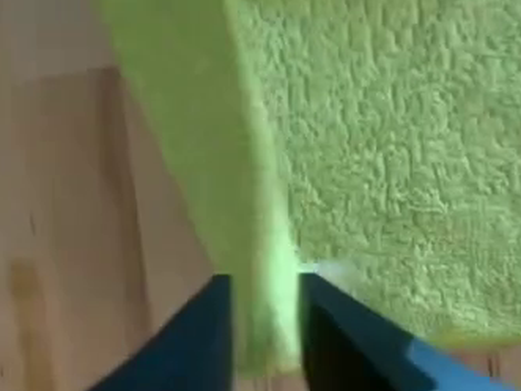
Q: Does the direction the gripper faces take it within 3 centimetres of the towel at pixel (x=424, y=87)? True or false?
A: False
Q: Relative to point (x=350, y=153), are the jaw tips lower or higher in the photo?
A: Lower
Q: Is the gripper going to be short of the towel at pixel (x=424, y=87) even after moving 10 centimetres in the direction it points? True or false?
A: False
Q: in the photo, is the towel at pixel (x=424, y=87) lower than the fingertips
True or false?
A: False
